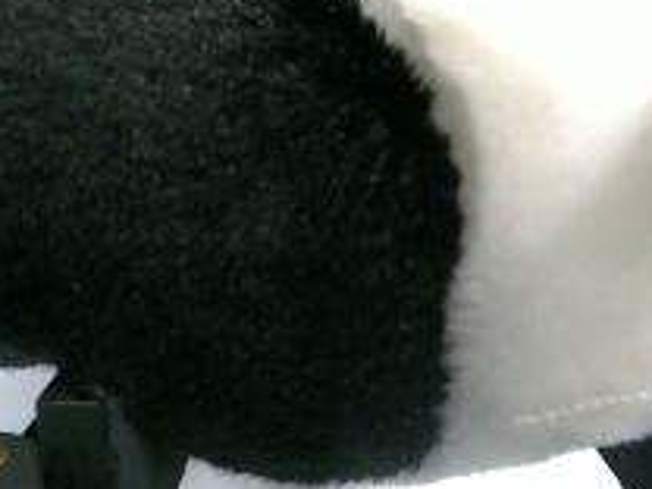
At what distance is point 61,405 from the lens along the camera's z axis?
0.217 ft

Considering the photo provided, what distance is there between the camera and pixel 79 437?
0.219 feet

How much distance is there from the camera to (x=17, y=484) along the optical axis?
0.062 metres

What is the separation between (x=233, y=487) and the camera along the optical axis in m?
0.208
